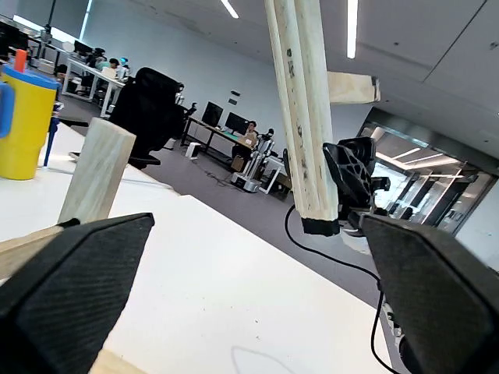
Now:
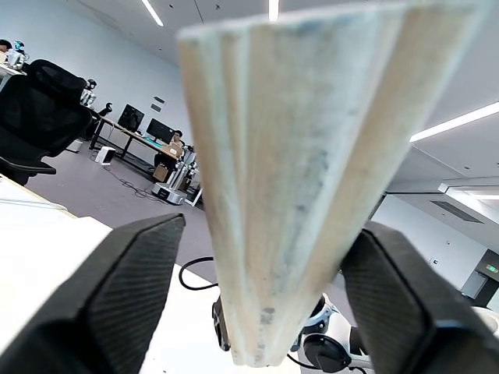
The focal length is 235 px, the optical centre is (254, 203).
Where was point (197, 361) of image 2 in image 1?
[286, 319]
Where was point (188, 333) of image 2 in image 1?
[276, 295]
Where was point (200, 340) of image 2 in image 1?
[287, 302]
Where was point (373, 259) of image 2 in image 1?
on the gripper
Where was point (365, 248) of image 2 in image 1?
on the gripper
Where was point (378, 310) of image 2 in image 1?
on the gripper
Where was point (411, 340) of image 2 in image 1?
on the gripper
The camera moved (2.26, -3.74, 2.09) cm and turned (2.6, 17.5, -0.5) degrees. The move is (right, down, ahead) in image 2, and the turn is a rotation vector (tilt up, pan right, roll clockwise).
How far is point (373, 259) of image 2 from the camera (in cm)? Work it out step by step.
In image 1: it moves with the camera, so can't triangulate
Estimated depth ≈ 6.4 cm
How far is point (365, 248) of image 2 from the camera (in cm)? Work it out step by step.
In image 1: it moves with the camera, so can't triangulate
Estimated depth ≈ 6.8 cm
